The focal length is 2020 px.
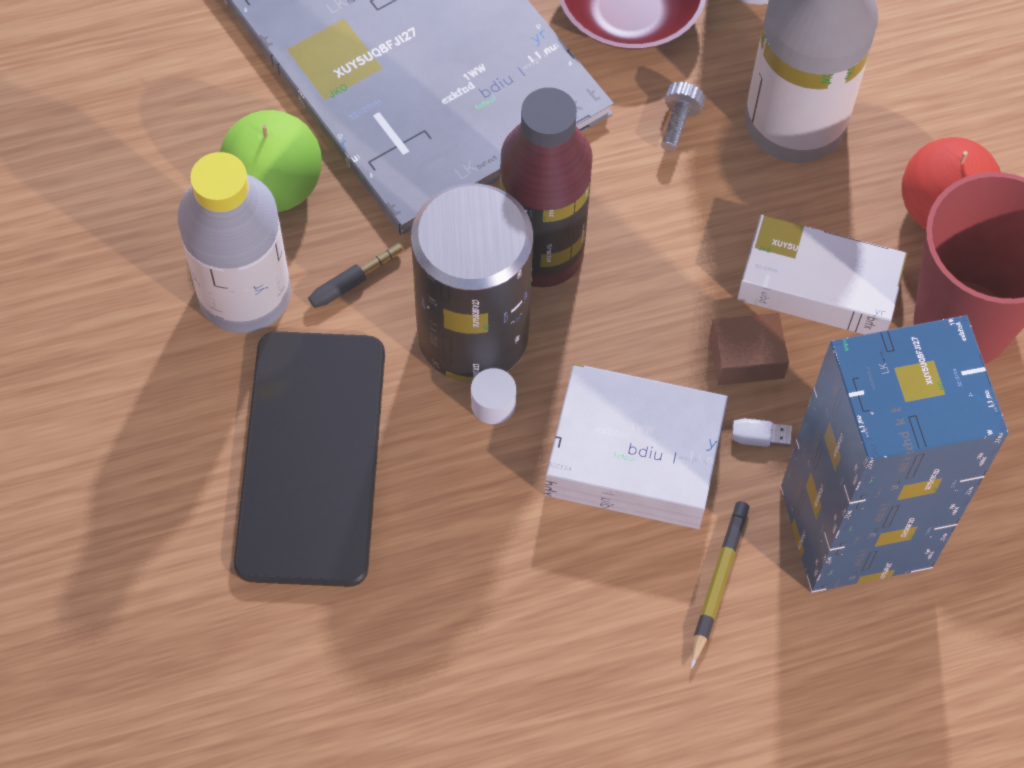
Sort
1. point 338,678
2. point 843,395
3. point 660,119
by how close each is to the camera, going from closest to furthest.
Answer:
1. point 843,395
2. point 338,678
3. point 660,119

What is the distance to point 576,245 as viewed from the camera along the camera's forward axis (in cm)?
118.5

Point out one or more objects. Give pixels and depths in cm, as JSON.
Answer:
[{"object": "phone", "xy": [311, 460], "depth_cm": 115.3}, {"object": "cap", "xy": [493, 396], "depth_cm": 115.8}]

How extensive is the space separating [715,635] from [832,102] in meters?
0.33

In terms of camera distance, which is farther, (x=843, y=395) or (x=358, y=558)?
(x=358, y=558)

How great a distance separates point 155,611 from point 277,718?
0.09m

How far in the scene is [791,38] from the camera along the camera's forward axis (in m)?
1.15

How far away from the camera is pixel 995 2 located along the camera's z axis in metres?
1.31

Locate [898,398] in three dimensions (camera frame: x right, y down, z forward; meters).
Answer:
(0.187, 0.007, 0.978)

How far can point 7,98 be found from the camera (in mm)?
1267

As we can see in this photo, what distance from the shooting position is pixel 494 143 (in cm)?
124.3

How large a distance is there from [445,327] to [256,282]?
11.4 cm

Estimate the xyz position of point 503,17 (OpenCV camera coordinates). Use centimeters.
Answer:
(-0.5, -23.3, 128.4)

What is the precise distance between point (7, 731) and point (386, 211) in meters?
0.38

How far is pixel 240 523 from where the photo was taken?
113.6 centimetres

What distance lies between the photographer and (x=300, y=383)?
1.17 m

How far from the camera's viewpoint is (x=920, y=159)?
1202 mm

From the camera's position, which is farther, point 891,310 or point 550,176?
point 891,310
